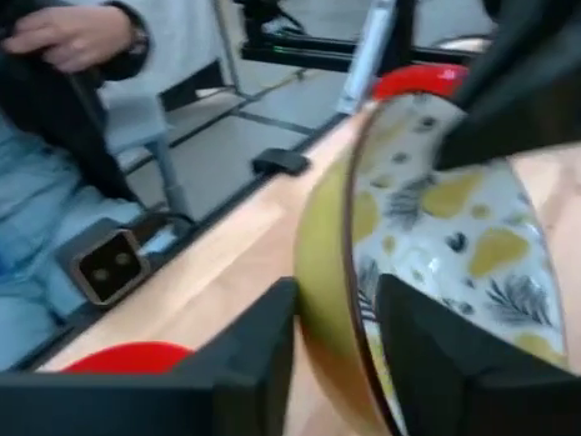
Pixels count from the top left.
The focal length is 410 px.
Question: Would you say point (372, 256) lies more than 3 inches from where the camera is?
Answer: Yes

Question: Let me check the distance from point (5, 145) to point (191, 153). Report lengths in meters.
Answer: It comes to 1.682 meters.

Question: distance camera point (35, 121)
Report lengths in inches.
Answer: I'd estimate 22.3 inches.

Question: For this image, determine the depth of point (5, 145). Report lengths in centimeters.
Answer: The camera is 53.1 centimeters from point (5, 145).

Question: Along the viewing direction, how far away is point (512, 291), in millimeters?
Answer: Somewhere near 153 millimeters.

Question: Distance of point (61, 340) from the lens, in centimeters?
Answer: Around 26.9 centimeters.

